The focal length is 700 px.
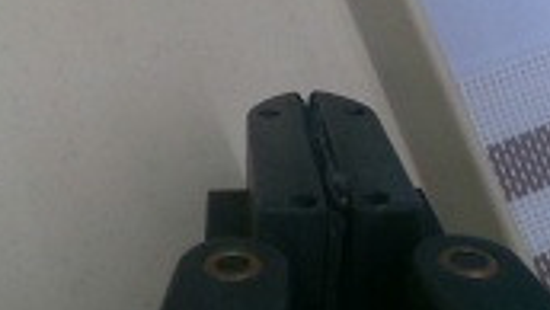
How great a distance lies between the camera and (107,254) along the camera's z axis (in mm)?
120

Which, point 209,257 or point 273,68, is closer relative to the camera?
point 209,257

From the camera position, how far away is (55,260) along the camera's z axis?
11.8 centimetres

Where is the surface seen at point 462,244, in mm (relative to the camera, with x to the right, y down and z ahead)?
(19, 9, 71)

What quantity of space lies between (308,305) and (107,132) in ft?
0.21

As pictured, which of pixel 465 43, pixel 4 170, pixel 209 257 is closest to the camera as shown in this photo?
pixel 209 257

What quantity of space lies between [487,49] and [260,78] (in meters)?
0.05

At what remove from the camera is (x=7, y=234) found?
117 millimetres

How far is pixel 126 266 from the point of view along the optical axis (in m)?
0.12

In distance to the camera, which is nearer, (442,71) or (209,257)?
(209,257)

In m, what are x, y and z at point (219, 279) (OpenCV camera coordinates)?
(-0.005, 0.012, 0.066)

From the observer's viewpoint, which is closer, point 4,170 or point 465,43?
point 4,170

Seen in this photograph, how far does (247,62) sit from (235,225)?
0.06m

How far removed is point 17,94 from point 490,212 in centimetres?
8.6

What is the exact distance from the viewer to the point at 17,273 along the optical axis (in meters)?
0.12

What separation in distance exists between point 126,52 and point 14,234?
1.50 inches

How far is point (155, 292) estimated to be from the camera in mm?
120

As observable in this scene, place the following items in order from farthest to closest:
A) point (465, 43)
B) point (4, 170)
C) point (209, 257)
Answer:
1. point (465, 43)
2. point (4, 170)
3. point (209, 257)

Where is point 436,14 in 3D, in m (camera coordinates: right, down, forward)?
(0.034, -0.030, 0.148)

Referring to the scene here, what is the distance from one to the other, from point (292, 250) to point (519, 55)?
0.318ft

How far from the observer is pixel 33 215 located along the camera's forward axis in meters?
0.12

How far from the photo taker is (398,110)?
0.434 ft

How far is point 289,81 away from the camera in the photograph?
0.434ft
